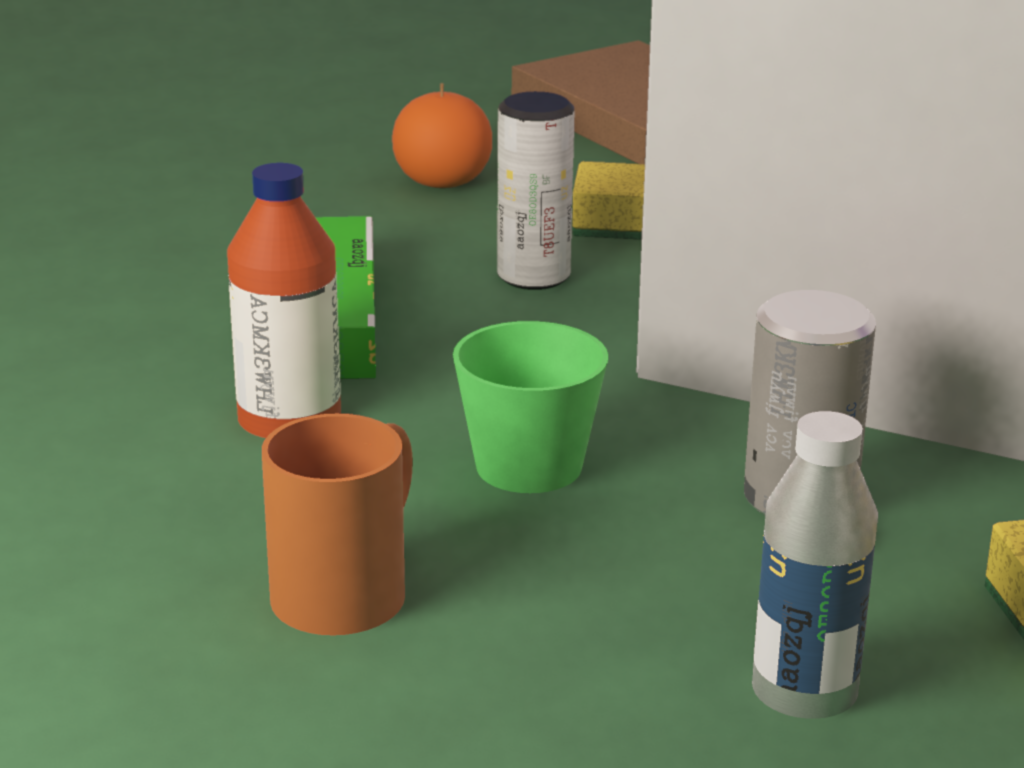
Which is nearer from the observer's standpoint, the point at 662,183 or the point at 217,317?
the point at 662,183

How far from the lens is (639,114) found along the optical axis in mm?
1638

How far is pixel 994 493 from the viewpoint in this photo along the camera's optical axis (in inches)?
45.35

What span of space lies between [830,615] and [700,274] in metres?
0.35

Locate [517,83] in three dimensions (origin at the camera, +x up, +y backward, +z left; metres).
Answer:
(0.270, -1.750, -0.005)

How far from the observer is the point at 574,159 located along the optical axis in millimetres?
1635

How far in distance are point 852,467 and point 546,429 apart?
25.0cm

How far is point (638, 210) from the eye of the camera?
147.3cm

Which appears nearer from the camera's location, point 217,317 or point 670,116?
point 670,116

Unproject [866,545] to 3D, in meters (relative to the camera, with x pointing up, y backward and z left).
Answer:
(-0.076, -0.921, -0.167)

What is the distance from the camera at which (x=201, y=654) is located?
100.0 cm

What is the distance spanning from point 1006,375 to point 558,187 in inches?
14.00

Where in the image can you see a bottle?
(816,574)

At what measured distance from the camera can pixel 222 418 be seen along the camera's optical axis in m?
1.23

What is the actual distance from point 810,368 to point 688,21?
0.23 meters

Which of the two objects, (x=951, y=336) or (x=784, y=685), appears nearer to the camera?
(x=784, y=685)

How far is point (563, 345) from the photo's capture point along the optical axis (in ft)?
3.86

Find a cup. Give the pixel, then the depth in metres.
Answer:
(530,420), 1.114 metres

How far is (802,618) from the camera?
93.2 centimetres
